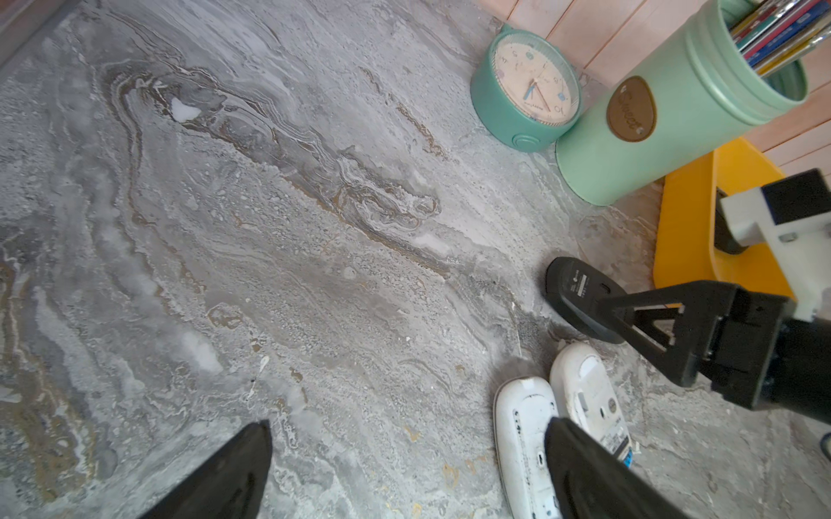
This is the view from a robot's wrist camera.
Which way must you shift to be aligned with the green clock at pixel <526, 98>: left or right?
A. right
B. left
A.
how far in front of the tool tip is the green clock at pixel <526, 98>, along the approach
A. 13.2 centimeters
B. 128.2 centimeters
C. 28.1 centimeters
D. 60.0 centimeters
C.
